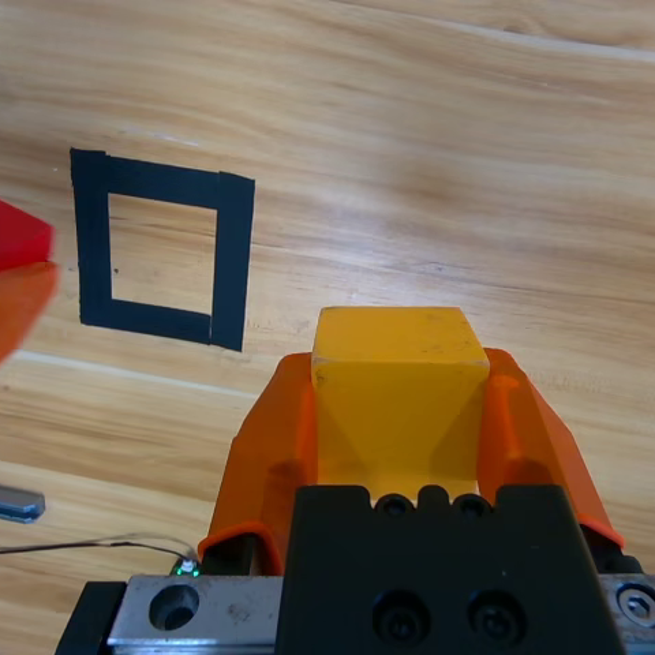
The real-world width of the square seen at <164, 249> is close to 10.2 centimetres.
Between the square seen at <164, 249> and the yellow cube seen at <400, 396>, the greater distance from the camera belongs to the square.
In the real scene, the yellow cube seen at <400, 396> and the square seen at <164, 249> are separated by 22.6 centimetres, point to point.
